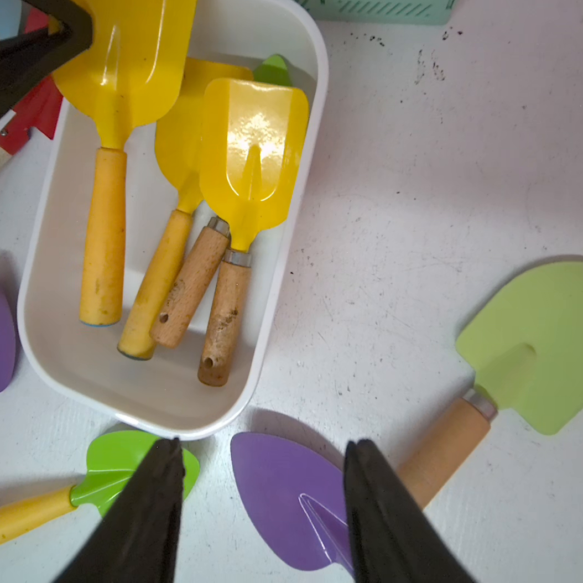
[request] Operator question: how far should I jog the arm left/right and up/down to center on the white tub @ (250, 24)? Report lengths in cm.
[reply] To line the gripper up with the white tub, it should move 1.6 cm left and 10.3 cm up.
[request] My fingers need to get to the yellow plastic shovel @ (253, 132). Left or right, up or down, forward or back, by how much each? Report lengths in cm.
[reply] The displacement from the fingertips to the yellow plastic shovel @ (253, 132) in the end-effector frame is 1.4 cm left, 4.3 cm up and 19.0 cm forward.
[request] What advance is still needed to bring the fingertips level with the white tub? Report lengths in cm.
[reply] The remaining forward travel before the fingers are even with the white tub is 21.8 cm.
